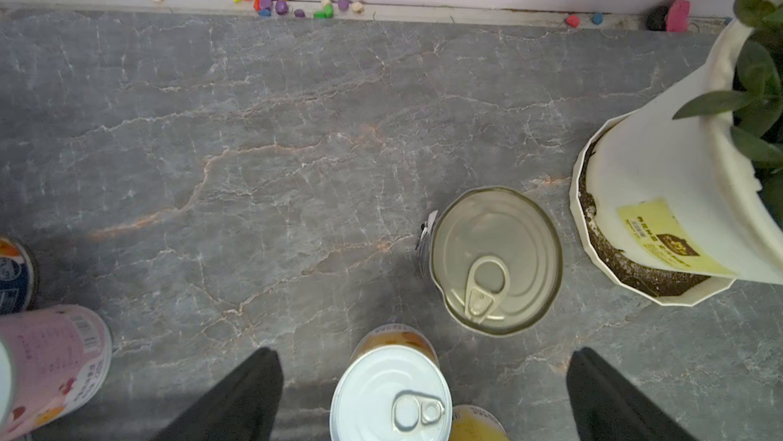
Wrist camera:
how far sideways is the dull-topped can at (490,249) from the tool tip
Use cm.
right: 3.6
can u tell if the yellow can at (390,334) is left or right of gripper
left
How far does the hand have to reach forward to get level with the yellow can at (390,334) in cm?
9.2
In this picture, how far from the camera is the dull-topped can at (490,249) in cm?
16.5
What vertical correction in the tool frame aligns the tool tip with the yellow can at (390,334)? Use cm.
down: 9.4
